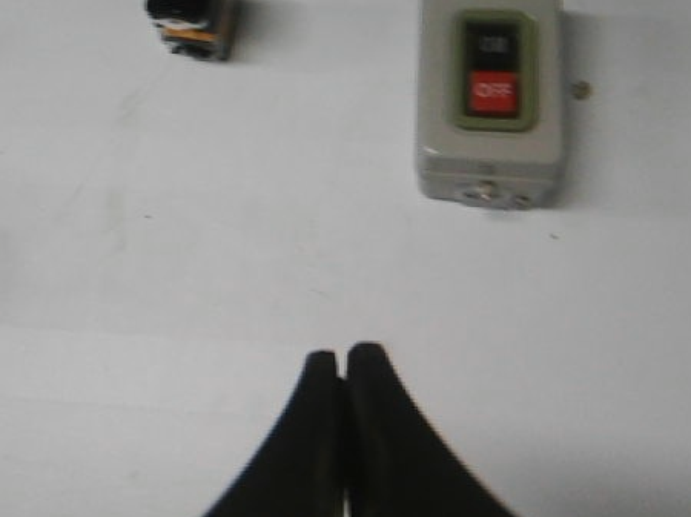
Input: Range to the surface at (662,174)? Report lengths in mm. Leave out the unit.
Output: 344
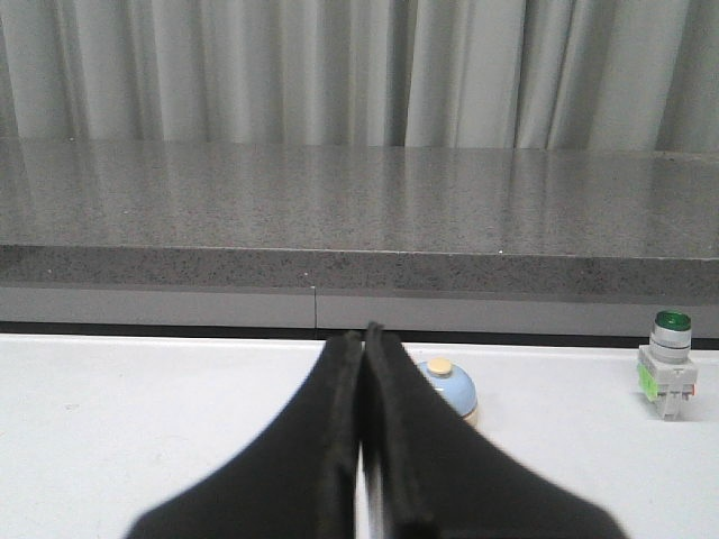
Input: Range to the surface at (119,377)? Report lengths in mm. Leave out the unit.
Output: 488
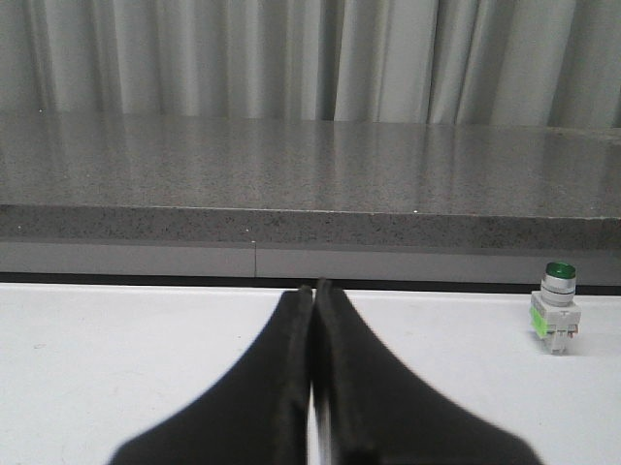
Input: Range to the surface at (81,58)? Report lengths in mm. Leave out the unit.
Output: 1087
